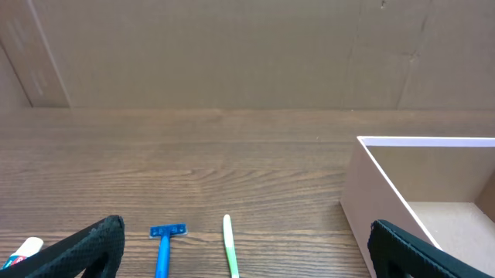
end effector proximity winner the teal toothpaste tube located at (29,248) vs the green-and-white toothbrush located at (227,224): the green-and-white toothbrush
the blue plastic razor located at (162,232) distance from fingertips: 8.9 inches
lateral correction for the box located at (420,185): right
the box located at (420,185) forward separation from the fingertips along the gripper's pointing direction: 7.8 inches
